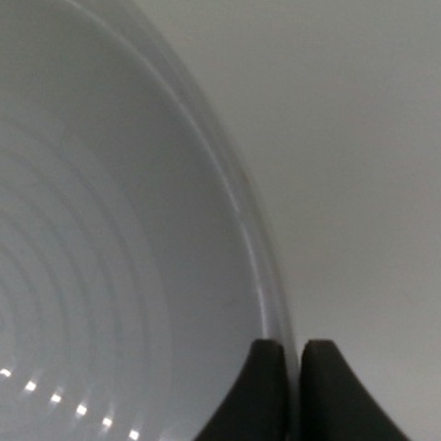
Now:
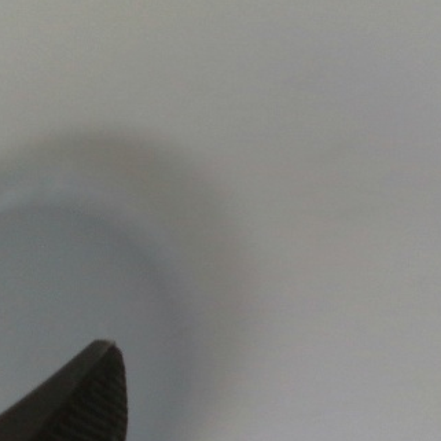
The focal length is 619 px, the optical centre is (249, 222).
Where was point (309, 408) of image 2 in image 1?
out of view
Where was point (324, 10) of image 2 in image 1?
out of view
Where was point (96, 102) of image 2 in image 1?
out of view
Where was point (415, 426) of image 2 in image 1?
out of view
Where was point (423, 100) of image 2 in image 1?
out of view
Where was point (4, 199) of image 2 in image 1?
out of view
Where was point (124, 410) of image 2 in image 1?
on the gripper
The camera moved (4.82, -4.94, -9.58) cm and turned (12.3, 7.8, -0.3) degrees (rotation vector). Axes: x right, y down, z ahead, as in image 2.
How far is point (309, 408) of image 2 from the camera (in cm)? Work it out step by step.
In image 1: out of view, so can't triangulate
Depth ≈ 28.5 cm
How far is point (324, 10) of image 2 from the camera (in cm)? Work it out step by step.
In image 1: out of view, so can't triangulate
Depth ≈ 30.6 cm
